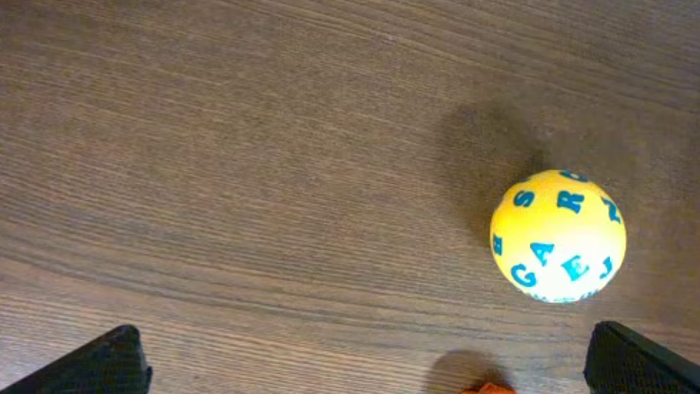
The yellow ball at (559, 233): how wide?
2.4 inches
